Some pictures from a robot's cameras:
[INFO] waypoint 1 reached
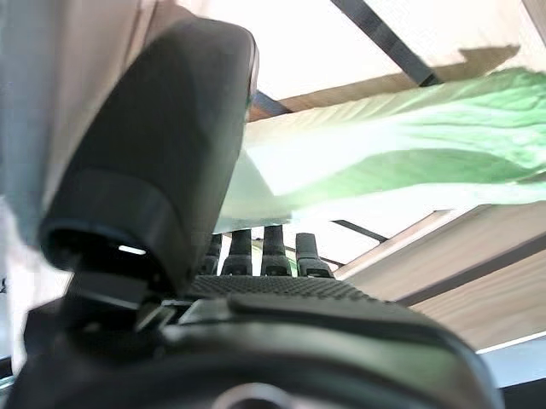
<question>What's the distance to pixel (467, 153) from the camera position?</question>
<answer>17.4 centimeters</answer>
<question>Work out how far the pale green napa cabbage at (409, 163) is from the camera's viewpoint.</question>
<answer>18.0 centimeters</answer>
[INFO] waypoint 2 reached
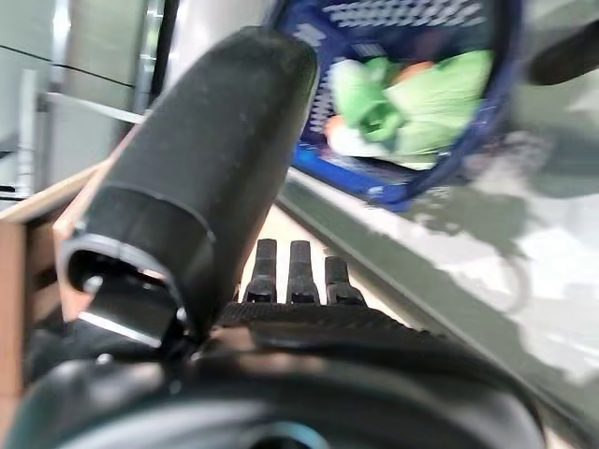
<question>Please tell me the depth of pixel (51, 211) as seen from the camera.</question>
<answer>66.4 centimeters</answer>
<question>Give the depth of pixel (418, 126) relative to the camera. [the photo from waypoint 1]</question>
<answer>17.2 centimeters</answer>
